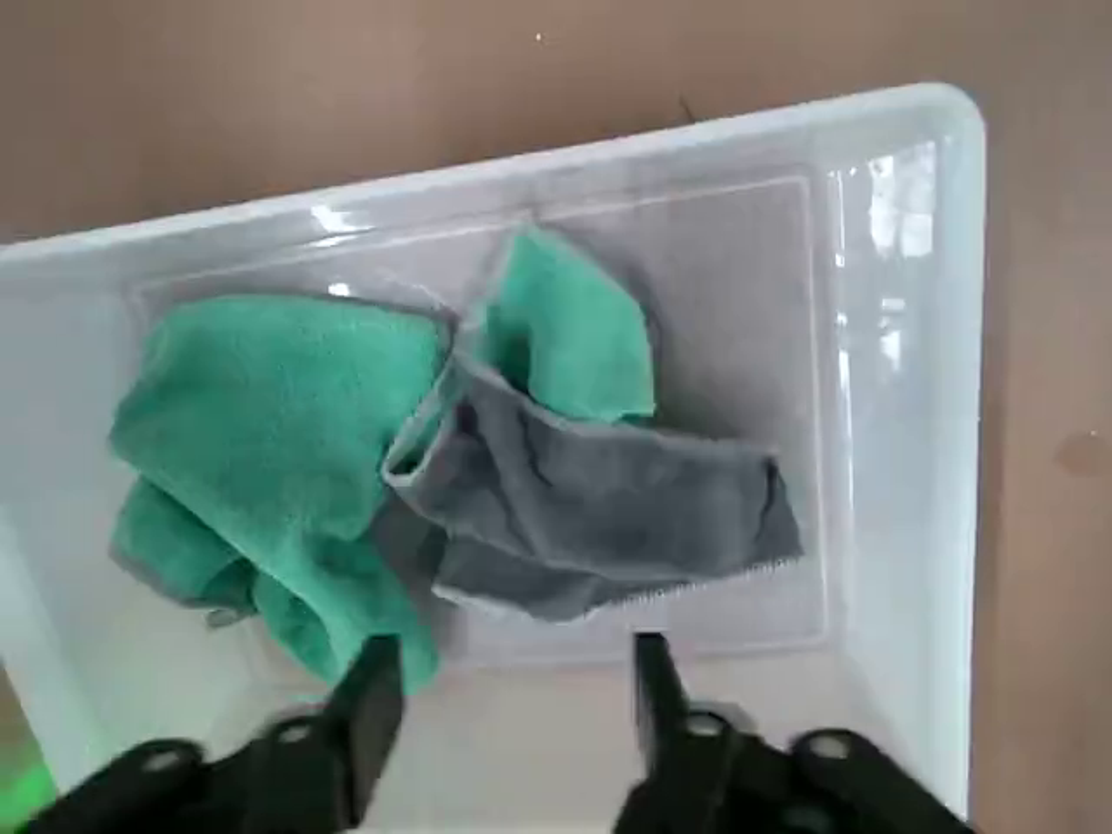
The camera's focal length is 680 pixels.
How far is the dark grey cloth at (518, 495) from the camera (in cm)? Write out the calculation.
Actual span ≈ 14.9 cm
Opposite edges: (389, 455), (753, 568)
Span in pixels = √((753 − 389)² + (568 − 455)²) = 381 px
Distance from the camera = focal length × actual span ÷ span in pixels = 680 × 14.9 ÷ 381 = 26.6 cm
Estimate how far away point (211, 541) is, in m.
0.255
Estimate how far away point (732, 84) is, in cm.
25.1
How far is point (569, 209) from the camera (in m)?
0.266
